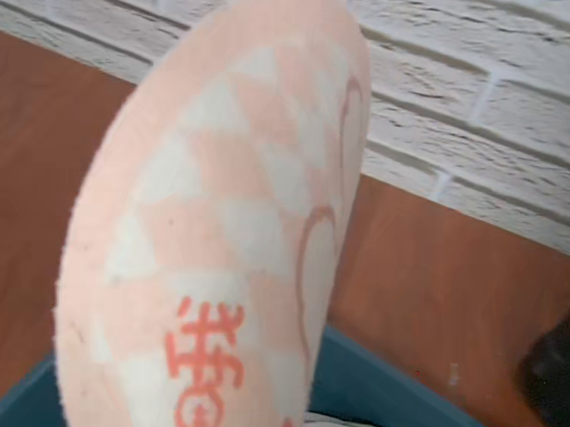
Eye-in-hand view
| direct distance point 552,386–point 369,341 (metres) | 0.122 |
| nearest pick (point 418,131, point 13,412) | point 13,412 |
| camera distance difference point 172,4 vs point 369,341 (metres) | 0.121 |
| viewer distance to point 518,200 (metres) | 0.465 |
